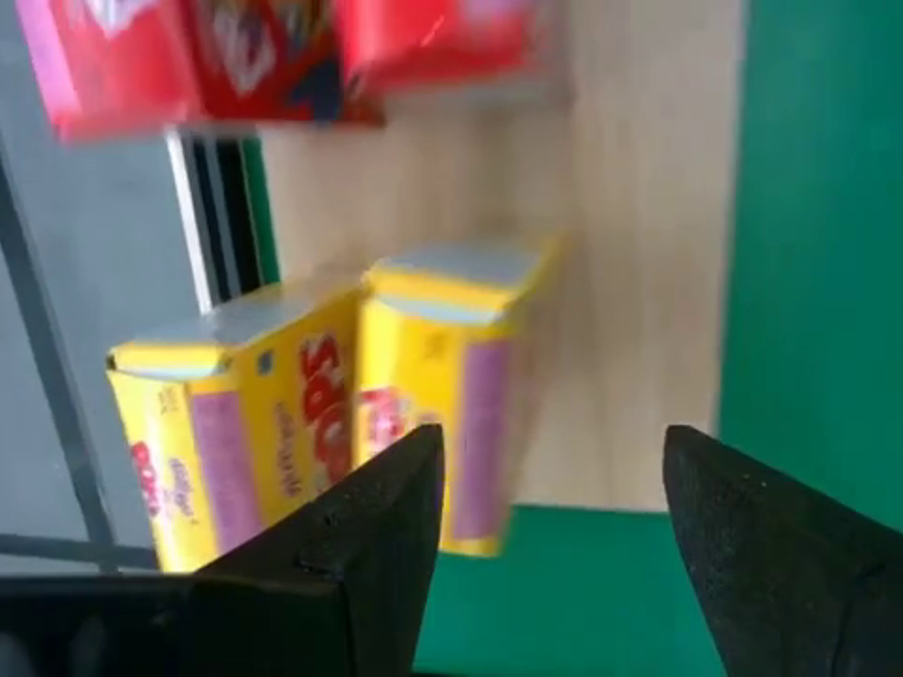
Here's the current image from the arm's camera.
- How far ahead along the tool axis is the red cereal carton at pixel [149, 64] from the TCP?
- 5.3 centimetres.
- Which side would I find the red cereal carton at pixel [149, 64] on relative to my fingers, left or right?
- That's left.
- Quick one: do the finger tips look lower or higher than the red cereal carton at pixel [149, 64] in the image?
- The finger tips are lower in the image.
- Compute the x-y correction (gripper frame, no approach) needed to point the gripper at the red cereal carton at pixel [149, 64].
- The gripper should go 9.0 centimetres to the left and 6.8 centimetres up.
